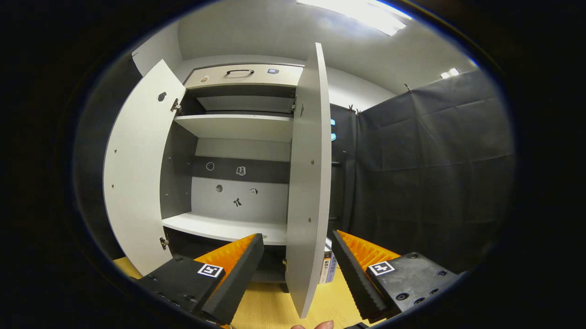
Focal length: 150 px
Q1. Which is closer to the camera if you compare the surface at (254, 159) and the surface at (303, 274)? Answer in JSON.
A1. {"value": "surface at (303, 274)"}

Q2. Of the two, the surface at (361, 81) and the surface at (404, 196), which is closest to the camera? Answer in JSON.
A2. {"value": "surface at (404, 196)"}

Q3. How far off is the surface at (373, 152) from whoever took this picture (cm)? Answer in JSON.
A3. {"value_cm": 107.4}

Q4. Give me the depth of the surface at (220, 145). (Unit: cm) Answer in JSON.
A4. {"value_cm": 69.7}

